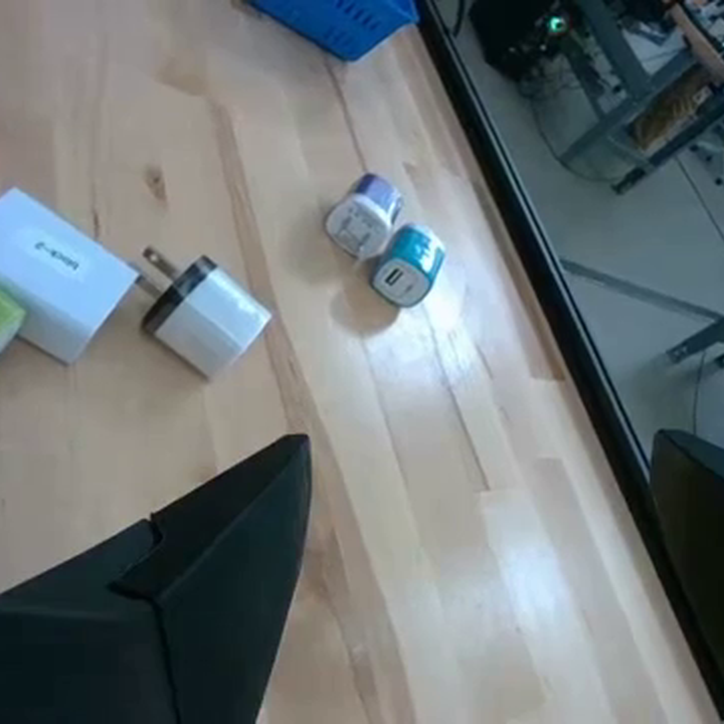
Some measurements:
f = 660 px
In this photo, the way the white charger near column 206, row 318 must go, left or right, to reach the white plug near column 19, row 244 is left.
best vertical move in the frame to get away from the white plug: down
